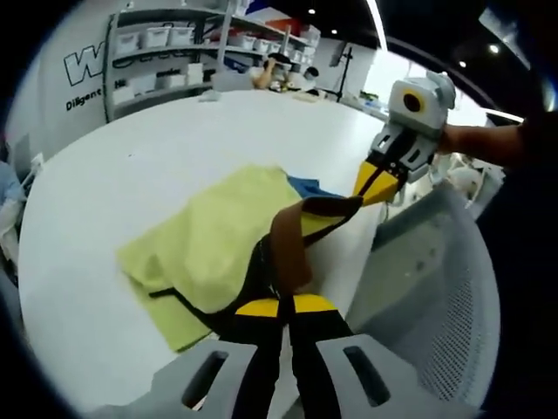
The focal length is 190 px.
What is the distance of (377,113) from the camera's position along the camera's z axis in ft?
8.889

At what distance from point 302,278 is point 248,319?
3.9cm

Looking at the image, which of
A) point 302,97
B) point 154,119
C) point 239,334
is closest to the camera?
point 239,334

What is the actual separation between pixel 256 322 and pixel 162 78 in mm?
2719

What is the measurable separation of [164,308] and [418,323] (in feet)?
0.899

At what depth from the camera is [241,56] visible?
2.534 m

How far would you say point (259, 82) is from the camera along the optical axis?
4.547 ft

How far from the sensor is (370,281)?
0.256 metres

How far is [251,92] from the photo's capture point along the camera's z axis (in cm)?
122.5

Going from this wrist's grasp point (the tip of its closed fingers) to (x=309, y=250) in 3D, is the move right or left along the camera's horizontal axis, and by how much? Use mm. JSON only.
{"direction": "right", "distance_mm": 41}

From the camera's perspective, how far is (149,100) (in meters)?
1.662

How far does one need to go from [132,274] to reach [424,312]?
0.343m

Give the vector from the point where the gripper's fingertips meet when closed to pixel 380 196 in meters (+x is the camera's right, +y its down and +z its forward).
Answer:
(0.104, -0.063, 0.049)

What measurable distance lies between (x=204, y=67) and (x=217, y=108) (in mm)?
2397

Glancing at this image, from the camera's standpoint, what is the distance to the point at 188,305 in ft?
0.560

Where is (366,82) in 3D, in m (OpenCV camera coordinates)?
(2.358, -3.558, 3.923)

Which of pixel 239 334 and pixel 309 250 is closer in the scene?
pixel 239 334

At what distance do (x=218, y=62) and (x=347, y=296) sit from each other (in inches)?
107.80

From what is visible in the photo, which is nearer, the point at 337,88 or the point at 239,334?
the point at 239,334

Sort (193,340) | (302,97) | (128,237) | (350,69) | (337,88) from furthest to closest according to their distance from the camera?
(350,69), (337,88), (302,97), (128,237), (193,340)

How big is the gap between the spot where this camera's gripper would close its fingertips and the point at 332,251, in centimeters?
16.6

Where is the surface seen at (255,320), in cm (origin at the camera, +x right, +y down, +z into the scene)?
(-1.2, 5.2, 7.4)

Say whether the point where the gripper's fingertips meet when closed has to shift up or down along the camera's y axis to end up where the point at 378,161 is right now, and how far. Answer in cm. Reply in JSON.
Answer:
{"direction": "up", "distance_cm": 10.4}

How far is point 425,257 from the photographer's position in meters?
0.202

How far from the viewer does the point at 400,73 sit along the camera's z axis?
3.305m

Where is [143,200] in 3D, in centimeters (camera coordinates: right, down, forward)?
(-25.1, -1.6, 26.5)

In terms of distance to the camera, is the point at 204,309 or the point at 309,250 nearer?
the point at 204,309
